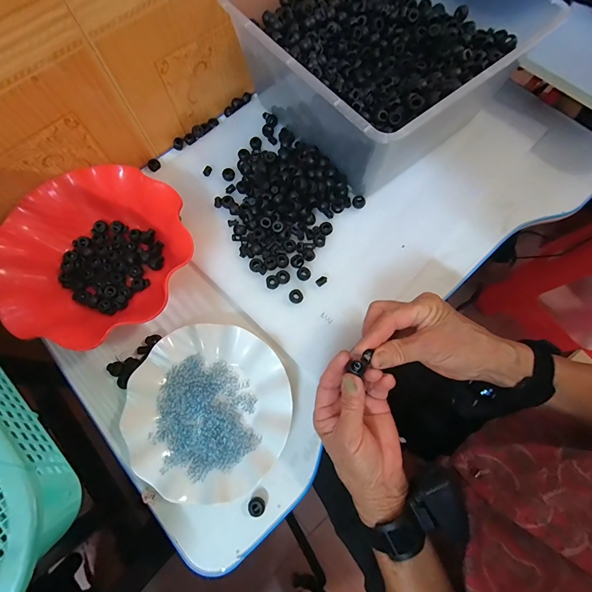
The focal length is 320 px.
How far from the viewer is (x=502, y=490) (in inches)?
12.43

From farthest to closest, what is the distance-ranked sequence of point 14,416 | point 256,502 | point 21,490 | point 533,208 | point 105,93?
point 533,208 > point 105,93 > point 256,502 > point 14,416 > point 21,490

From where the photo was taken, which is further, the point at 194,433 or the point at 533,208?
the point at 533,208

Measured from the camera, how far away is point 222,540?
1.090 ft

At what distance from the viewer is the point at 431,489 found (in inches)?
11.40

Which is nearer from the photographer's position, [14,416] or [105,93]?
[14,416]

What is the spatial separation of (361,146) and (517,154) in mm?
291

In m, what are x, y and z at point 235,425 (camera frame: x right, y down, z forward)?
(-0.069, 0.146, 0.358)

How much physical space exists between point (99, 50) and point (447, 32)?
1.422ft

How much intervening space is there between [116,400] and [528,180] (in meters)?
0.636

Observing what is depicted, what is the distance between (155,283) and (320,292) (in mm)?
216

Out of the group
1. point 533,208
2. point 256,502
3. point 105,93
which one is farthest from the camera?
point 533,208

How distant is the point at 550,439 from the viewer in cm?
36.4

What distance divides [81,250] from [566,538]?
58.0cm

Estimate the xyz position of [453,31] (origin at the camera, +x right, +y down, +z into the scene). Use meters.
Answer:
(0.210, -0.352, 0.422)

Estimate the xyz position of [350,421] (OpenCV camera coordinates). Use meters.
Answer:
(0.050, 0.117, 0.295)

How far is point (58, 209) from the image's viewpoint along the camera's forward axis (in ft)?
1.332

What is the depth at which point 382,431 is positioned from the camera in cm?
31.4

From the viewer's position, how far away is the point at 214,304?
41.3 cm

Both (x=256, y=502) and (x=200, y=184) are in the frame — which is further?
(x=200, y=184)

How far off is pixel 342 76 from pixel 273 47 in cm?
11.1

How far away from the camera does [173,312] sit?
41.1cm

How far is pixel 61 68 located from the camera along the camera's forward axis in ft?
1.088
